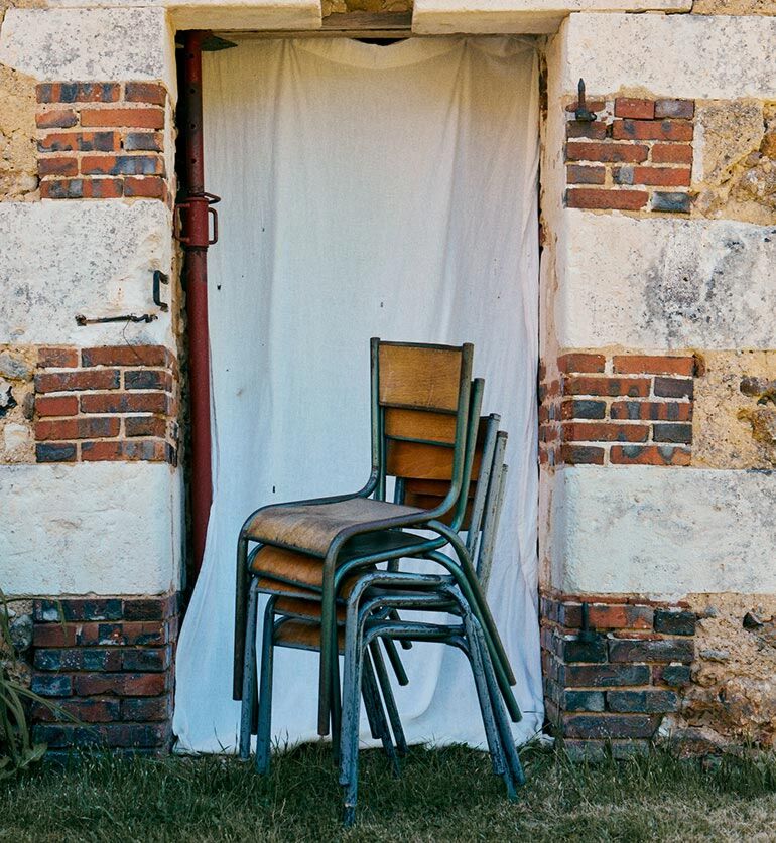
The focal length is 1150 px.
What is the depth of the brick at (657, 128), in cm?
384.4
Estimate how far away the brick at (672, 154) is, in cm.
385.0
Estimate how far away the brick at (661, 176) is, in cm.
385.0
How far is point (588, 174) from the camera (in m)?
3.848
